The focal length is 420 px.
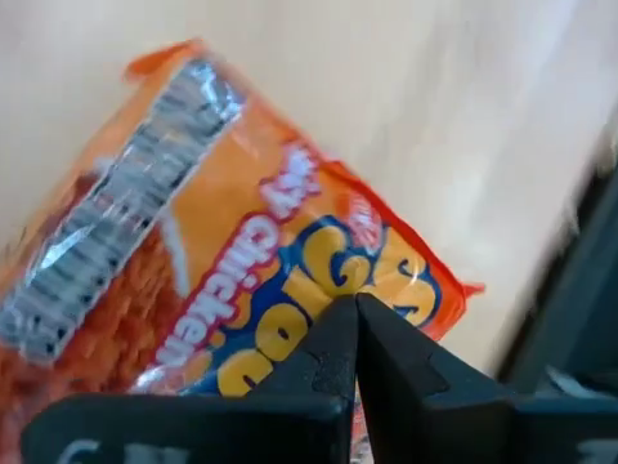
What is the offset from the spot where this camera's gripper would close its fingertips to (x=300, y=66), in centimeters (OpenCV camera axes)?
(-1.3, -6.8, 1.2)

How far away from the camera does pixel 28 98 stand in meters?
0.103

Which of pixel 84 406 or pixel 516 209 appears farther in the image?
pixel 516 209

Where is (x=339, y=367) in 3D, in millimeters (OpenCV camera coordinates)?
(5, 22, 66)

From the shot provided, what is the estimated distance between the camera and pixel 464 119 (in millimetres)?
140

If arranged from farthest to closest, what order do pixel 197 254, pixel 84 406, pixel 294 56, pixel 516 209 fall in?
pixel 516 209 → pixel 294 56 → pixel 197 254 → pixel 84 406

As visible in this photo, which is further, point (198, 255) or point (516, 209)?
point (516, 209)

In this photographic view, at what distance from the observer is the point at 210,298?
0.094 meters

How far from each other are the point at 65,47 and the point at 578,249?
186 mm

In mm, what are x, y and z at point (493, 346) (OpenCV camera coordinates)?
(72, 44, 160)

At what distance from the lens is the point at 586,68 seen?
151 millimetres

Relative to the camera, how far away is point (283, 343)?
9.7 centimetres

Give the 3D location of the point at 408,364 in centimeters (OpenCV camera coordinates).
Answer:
(1.6, 2.2, 6.8)

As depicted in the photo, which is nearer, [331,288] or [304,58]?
[331,288]

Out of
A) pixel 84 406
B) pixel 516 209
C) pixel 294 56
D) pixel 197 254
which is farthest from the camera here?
pixel 516 209

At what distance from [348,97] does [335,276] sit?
2.29 inches

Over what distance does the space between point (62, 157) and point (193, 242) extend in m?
0.046

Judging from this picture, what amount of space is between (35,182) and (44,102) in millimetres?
20

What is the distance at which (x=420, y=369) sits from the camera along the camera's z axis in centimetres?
6.6

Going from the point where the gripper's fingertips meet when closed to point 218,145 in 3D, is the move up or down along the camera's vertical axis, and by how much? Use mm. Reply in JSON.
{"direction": "up", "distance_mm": 40}

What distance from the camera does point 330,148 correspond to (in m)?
0.128

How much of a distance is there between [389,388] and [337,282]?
0.110 feet

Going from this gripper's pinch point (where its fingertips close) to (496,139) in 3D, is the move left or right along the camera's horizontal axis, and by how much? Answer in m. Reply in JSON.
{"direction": "right", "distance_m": 0.054}

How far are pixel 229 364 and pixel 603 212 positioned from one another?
0.157 m

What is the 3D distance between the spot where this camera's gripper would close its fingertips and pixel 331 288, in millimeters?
13

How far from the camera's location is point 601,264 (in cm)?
16.8

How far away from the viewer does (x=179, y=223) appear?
0.300 feet
